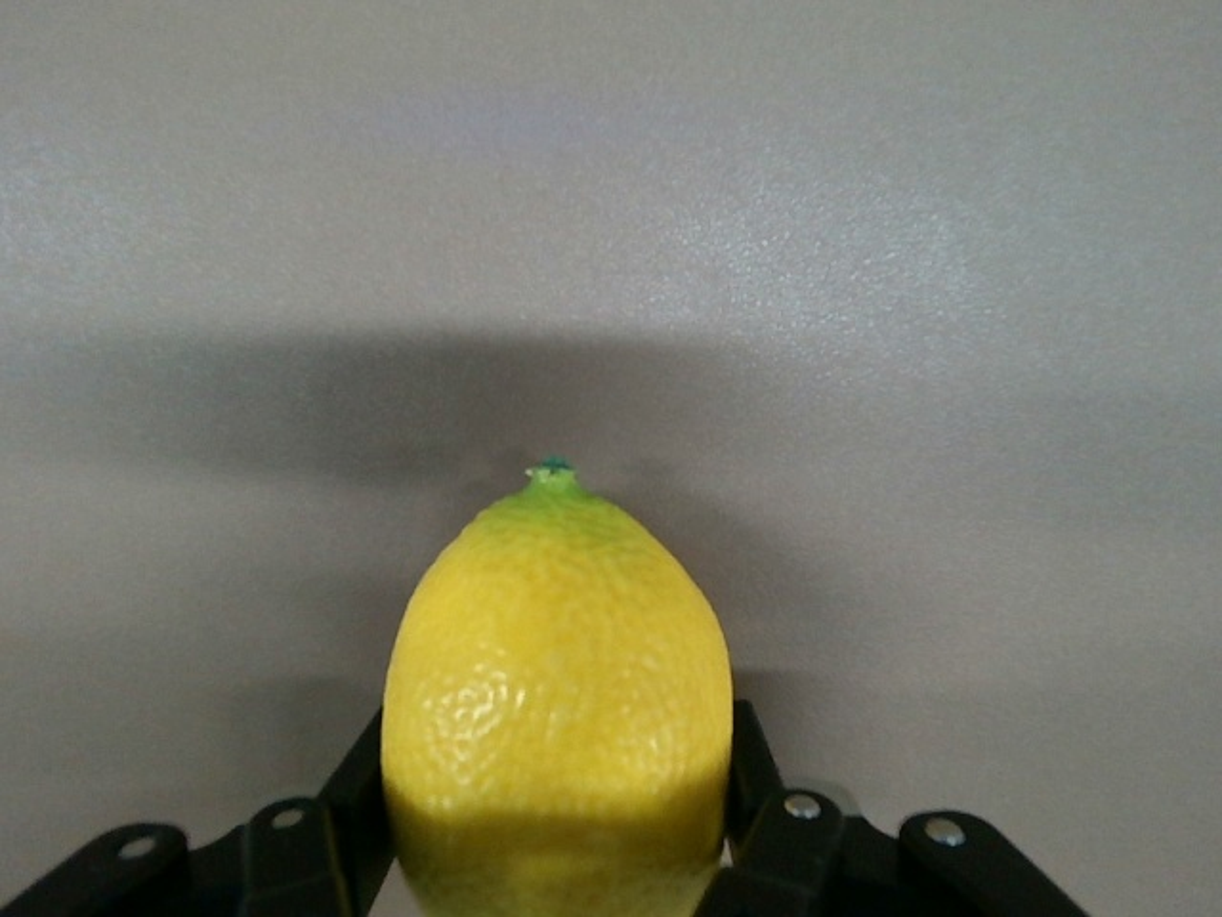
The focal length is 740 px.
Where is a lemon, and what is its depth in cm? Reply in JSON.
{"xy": [558, 705], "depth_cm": 10.8}
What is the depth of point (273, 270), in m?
0.151
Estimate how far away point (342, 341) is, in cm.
15.3
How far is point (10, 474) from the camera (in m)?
0.161
